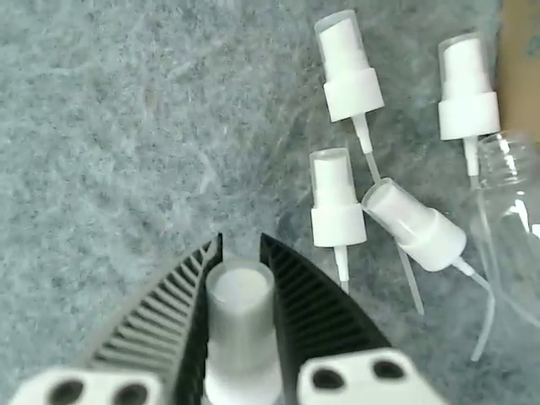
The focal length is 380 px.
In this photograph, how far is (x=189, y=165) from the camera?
0.559 feet

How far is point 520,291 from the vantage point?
16.9 centimetres

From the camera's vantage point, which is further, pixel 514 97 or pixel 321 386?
pixel 514 97

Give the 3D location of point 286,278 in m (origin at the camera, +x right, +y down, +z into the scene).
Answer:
(0.005, 0.022, 0.114)

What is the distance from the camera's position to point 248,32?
6.51 inches

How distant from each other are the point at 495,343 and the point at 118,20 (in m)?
0.220

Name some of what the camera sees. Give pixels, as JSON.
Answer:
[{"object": "clear bottle", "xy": [506, 194]}]

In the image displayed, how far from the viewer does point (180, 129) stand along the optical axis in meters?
0.169

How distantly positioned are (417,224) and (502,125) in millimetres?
59

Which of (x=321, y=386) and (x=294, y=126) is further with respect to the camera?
(x=294, y=126)

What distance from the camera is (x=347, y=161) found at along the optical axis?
162 millimetres

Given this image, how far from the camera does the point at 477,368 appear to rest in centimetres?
17.2

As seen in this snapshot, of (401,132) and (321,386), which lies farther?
(401,132)

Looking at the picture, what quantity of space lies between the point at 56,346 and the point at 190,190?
9.8cm

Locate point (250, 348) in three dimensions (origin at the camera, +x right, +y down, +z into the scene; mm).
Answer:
(-6, 42, 111)

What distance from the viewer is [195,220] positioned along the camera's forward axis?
0.172 m

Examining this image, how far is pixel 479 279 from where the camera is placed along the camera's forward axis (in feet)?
0.555

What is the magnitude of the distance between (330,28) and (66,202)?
0.138m
